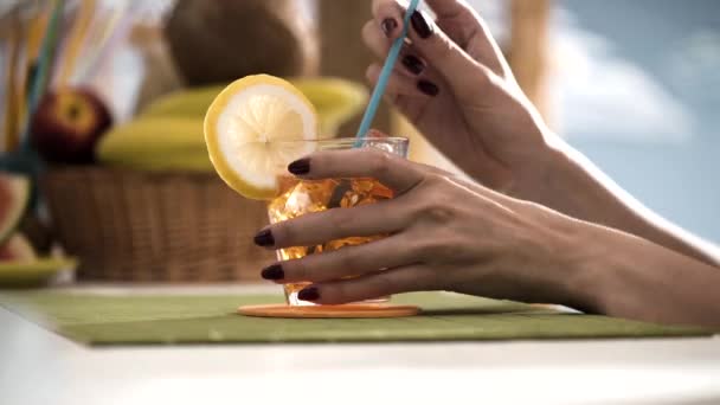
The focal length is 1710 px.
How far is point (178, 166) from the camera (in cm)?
137.9
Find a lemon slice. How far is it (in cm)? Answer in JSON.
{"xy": [258, 133], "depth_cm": 96.4}
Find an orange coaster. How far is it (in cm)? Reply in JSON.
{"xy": [330, 312], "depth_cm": 92.4}
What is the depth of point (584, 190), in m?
1.133
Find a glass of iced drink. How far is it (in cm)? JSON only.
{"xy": [329, 199], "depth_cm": 94.5}
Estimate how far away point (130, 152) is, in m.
1.377
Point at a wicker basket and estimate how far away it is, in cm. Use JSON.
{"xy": [155, 226], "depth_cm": 138.8}
